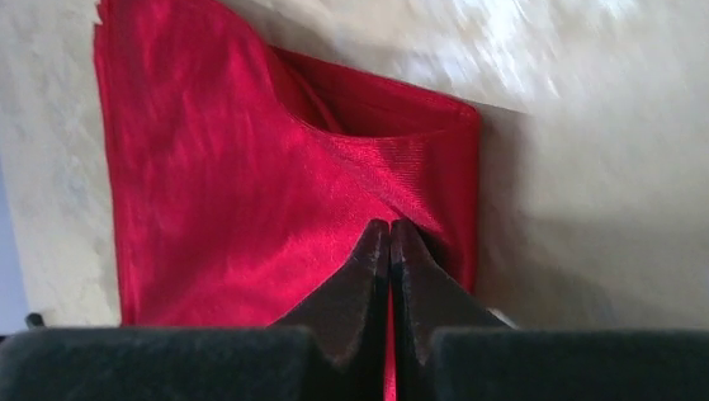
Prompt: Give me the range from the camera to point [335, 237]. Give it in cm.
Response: 17.3 cm

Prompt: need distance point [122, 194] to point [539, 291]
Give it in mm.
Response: 256 mm

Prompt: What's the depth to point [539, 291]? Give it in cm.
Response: 12.6 cm

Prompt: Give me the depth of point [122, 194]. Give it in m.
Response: 0.315 m

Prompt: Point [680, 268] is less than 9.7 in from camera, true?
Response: yes

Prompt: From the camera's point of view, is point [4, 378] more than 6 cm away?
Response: no

